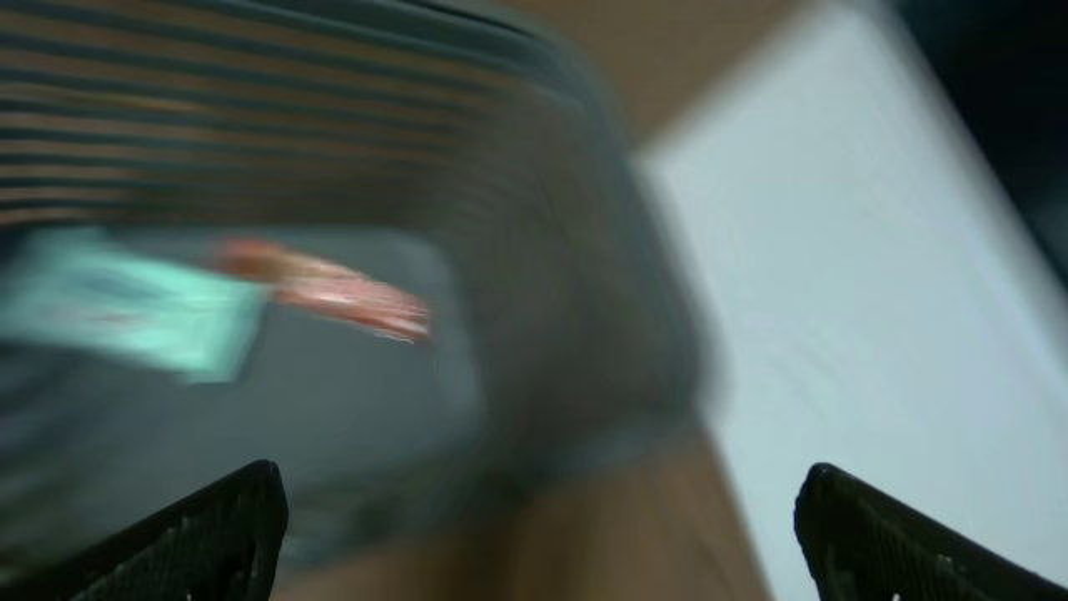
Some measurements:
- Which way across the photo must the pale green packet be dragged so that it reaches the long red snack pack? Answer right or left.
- Right.
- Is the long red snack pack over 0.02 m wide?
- Yes.
